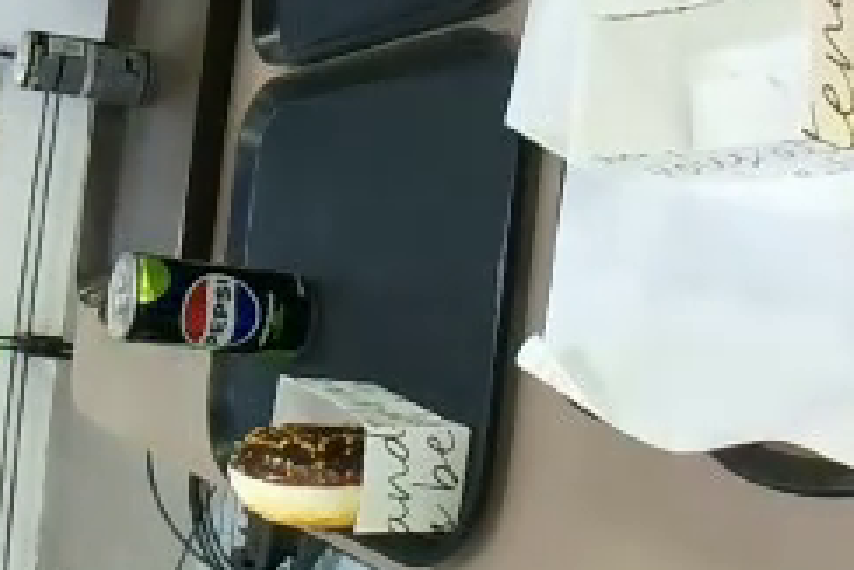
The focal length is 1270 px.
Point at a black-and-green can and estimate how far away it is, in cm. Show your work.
Location: (173, 302)
Edges: (106, 293), (308, 317)
Apparent size = √((308 - 106)² + (317 - 293)²) = 203 px
Actual size ≈ 11.8 cm
Depth = focal length × actual size / apparent size = 1270 × 11.8 / 203 = 73.8 cm
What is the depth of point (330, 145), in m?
0.75
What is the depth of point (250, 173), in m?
0.85
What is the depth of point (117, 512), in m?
3.86
